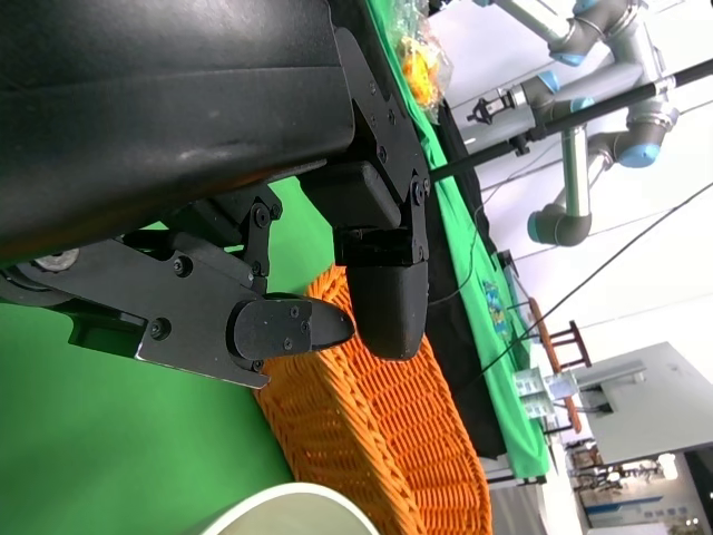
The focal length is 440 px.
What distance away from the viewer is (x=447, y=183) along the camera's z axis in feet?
2.897

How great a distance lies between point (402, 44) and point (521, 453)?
0.839m

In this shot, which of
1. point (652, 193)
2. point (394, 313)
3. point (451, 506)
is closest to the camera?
point (394, 313)

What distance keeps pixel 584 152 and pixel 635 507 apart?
17.688 ft

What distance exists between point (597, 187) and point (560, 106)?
62.8 centimetres

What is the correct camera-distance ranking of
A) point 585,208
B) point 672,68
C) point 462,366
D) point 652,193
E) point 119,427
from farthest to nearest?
point 652,193 → point 672,68 → point 585,208 → point 462,366 → point 119,427

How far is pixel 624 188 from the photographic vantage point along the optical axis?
1728 millimetres

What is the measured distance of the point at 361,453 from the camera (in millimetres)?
247

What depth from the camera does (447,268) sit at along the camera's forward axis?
0.848 metres

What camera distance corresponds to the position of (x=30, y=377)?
179 millimetres

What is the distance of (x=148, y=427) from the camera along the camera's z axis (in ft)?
0.720

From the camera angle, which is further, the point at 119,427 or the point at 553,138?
the point at 553,138

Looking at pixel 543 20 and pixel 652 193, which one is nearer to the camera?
pixel 543 20

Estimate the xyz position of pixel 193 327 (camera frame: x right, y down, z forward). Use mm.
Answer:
(-42, 14, 106)

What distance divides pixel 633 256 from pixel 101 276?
2.051 m

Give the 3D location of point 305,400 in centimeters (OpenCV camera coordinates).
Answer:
(-3.6, 8.2, 27.2)

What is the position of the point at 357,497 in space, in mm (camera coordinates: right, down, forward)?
(-4, 146, 276)

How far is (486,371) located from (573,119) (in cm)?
48.5

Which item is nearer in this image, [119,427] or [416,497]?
[119,427]

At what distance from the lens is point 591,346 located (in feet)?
6.311

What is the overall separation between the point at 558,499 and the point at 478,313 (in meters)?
0.689

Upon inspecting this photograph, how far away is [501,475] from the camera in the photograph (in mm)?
907

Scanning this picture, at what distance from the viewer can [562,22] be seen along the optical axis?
4.495ft
